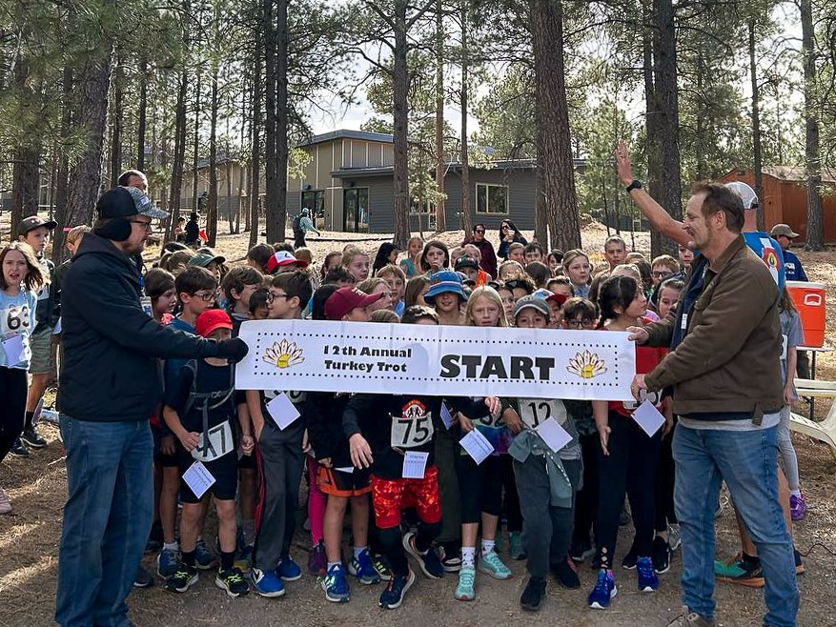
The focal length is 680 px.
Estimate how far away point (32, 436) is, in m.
6.738
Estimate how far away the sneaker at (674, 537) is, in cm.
471.1
